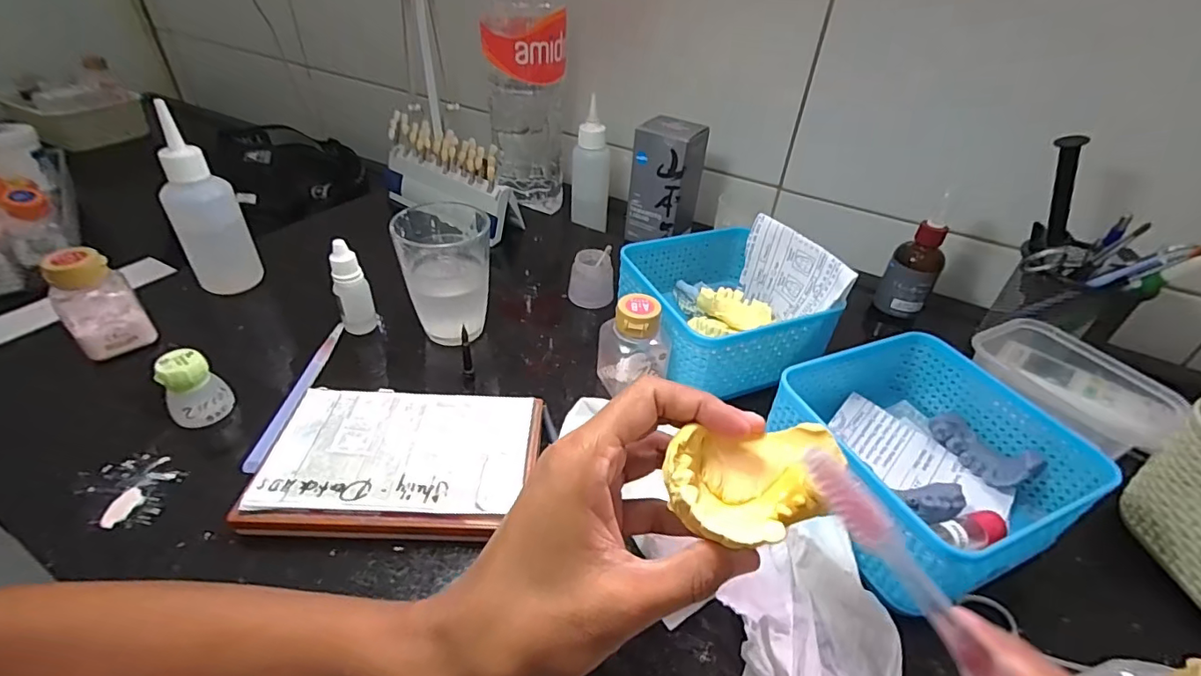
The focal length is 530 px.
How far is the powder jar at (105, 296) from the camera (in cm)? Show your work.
Edges: (63, 248), (125, 353)
Actual span ≈ 8.5 cm
Span in pixels = √((125 − 63)² + (353 − 248)²) = 122 px
Depth = focal length × actual span / span in pixels = 530 × 8.5 / 122 = 36.9 cm
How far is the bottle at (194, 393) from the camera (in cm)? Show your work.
Edges: (175, 349), (211, 425)
Actual span ≈ 5.3 cm
Span in pixels = √((211 − 175)² + (425 − 349)²) = 84 px
Depth = focal length × actual span / span in pixels = 530 × 5.3 / 84 = 33.4 cm
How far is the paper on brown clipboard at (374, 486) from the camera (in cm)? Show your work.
Edges: (227, 522), (542, 401)
Actual span ≈ 19.6 cm
Span in pixels = √((542 − 227)² + (522 − 401)²) = 337 px
Depth = focal length × actual span / span in pixels = 530 × 19.6 / 337 = 30.8 cm
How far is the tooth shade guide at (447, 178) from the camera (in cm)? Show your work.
Edges: (388, 155), (524, 222)
Actual span ≈ 16.0 cm
Span in pixels = √((524 − 388)² + (222 − 155)²) = 152 px
Depth = focal length × actual span / span in pixels = 530 × 16.0 / 152 = 55.8 cm
